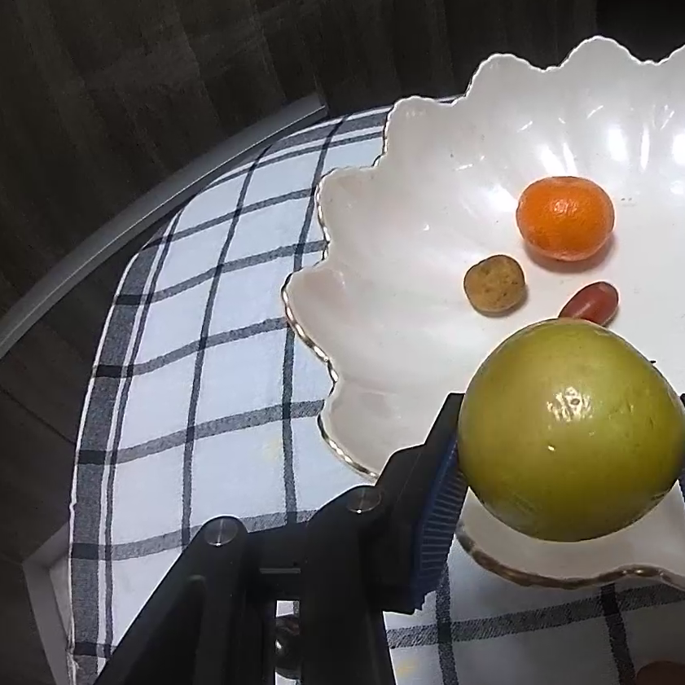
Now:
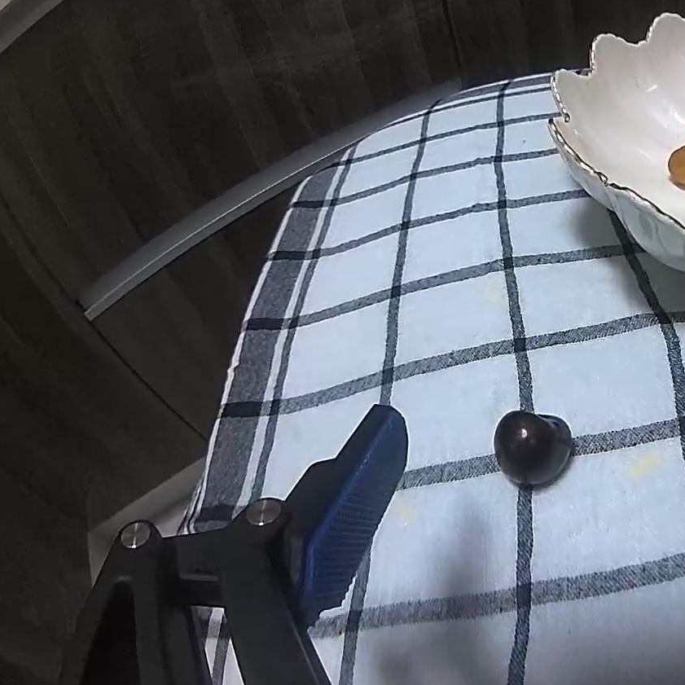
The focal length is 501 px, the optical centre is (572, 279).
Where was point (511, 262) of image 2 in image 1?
[289, 410]
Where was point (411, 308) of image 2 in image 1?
[202, 458]
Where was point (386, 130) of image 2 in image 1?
[211, 191]
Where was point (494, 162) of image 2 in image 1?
[295, 254]
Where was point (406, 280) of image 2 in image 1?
[199, 421]
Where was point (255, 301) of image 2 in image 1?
[83, 428]
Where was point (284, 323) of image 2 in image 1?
[106, 458]
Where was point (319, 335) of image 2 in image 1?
[133, 477]
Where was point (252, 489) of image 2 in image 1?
[105, 629]
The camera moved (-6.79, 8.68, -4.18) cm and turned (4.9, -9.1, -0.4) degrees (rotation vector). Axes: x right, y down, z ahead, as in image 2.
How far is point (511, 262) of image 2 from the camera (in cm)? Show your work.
In image 1: (289, 410)
Lens distortion: too large to triangulate
Depth by eye ≈ 25.5 cm
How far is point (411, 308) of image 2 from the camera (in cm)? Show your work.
In image 1: (202, 458)
Lens distortion: too large to triangulate
Depth by eye ≈ 23.9 cm
